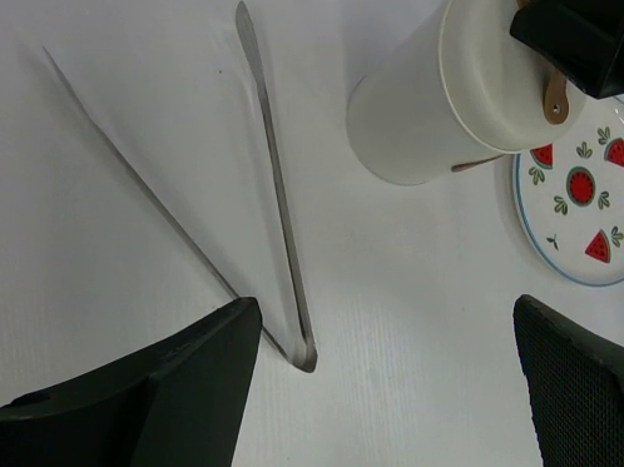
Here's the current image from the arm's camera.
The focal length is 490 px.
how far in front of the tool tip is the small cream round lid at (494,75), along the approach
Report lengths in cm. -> 16.0 cm ahead.
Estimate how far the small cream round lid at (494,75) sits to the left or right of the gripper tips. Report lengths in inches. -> My estimate is 2.3 in right.
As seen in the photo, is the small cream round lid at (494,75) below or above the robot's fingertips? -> In the photo, the small cream round lid at (494,75) is above the robot's fingertips.
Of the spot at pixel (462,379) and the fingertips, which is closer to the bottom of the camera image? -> The spot at pixel (462,379) is nearer the bottom of the camera image than the fingertips.
